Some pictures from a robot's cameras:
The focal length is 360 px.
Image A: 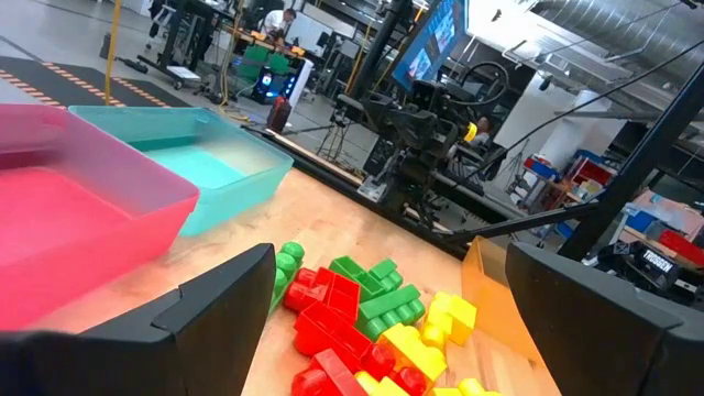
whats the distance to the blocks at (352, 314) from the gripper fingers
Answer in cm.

25.2 cm.

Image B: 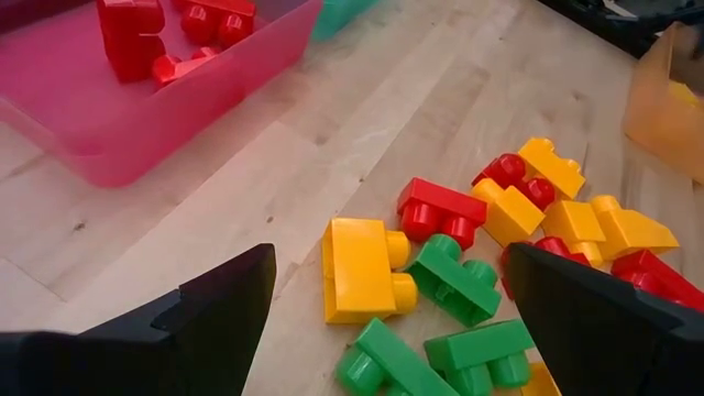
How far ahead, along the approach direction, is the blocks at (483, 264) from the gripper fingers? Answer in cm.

13.4 cm.

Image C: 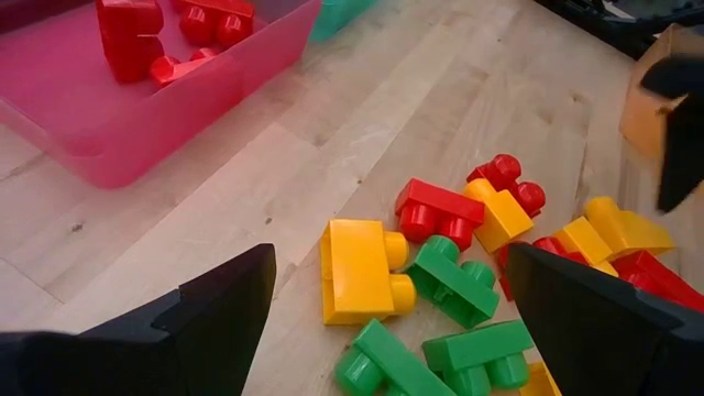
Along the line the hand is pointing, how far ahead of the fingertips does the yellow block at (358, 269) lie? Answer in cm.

10.6 cm.

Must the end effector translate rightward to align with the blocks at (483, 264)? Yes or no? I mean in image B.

Yes.

